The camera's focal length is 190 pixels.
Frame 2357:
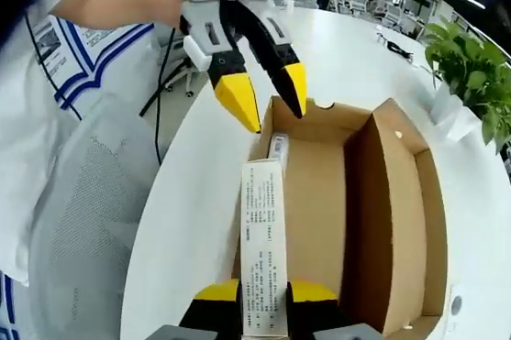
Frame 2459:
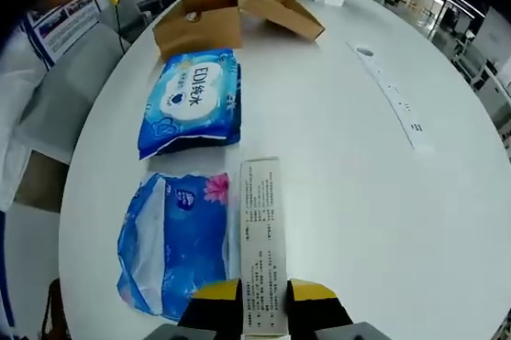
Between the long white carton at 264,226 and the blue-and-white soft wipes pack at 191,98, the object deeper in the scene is the blue-and-white soft wipes pack.
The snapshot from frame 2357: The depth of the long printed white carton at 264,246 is 11.2 cm.
